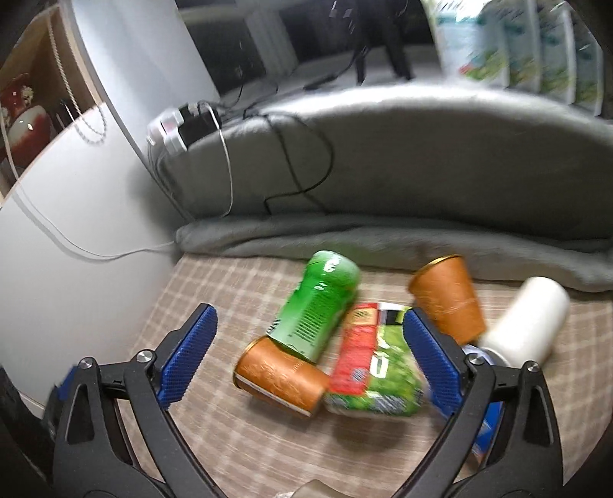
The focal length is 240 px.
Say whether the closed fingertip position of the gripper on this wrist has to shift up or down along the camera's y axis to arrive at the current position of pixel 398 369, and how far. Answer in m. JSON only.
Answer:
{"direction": "down", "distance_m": 0.059}

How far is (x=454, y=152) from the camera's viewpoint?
0.187 meters

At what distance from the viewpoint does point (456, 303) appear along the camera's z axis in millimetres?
178

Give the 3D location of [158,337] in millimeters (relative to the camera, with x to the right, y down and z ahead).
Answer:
(-266, 170, 333)

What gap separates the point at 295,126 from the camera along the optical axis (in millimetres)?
237

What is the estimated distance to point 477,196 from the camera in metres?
0.208

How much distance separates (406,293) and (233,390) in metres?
0.246

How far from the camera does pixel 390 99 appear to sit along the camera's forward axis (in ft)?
0.622

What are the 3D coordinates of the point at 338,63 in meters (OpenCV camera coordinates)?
(0.127, -0.729, 0.753)

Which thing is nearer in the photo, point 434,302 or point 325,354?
point 434,302

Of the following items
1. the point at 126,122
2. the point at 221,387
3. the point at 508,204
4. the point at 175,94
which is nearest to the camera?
the point at 508,204

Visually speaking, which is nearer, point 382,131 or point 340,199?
point 382,131

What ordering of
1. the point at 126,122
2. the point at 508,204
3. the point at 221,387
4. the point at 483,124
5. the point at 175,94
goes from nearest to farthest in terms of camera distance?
the point at 483,124, the point at 508,204, the point at 221,387, the point at 126,122, the point at 175,94

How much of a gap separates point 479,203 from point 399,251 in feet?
0.375

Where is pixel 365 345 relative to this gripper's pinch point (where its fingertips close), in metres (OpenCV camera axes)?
(0.044, 0.044, 0.039)

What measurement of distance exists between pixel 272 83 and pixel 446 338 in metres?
0.861

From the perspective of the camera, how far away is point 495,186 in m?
0.188

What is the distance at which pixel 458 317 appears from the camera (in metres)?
0.172

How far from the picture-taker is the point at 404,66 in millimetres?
211

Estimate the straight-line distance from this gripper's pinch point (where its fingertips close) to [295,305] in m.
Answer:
0.114

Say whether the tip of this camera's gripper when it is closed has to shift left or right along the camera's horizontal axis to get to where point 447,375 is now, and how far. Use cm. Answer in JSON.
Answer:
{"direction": "right", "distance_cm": 4.7}

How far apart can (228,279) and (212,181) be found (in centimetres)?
16.5

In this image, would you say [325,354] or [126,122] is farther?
[126,122]

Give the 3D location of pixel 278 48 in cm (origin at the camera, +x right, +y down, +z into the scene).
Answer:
(-11.9, -78.9, 71.5)

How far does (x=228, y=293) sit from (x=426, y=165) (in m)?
0.325

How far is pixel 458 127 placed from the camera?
16.8 cm

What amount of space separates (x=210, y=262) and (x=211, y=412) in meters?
0.270
